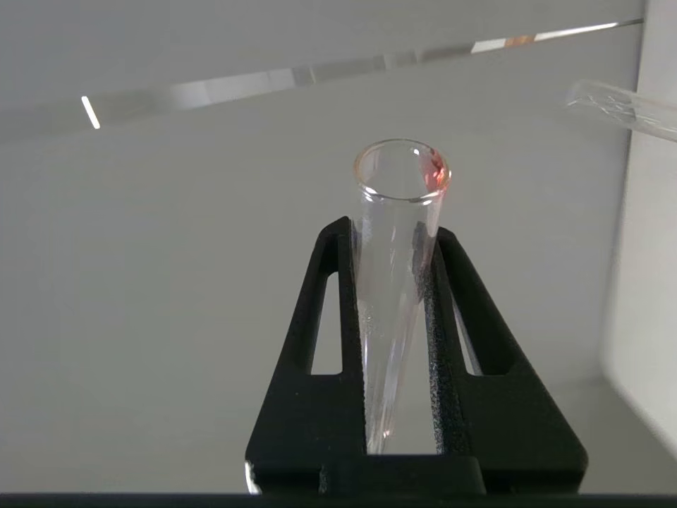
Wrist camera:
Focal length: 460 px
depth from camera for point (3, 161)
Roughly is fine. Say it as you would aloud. Forty-two centimetres
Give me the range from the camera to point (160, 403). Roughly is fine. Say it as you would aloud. Fifty-eight centimetres
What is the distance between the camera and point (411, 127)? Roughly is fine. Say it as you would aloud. Forty-two centimetres
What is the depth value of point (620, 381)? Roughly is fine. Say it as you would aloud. Fifty centimetres
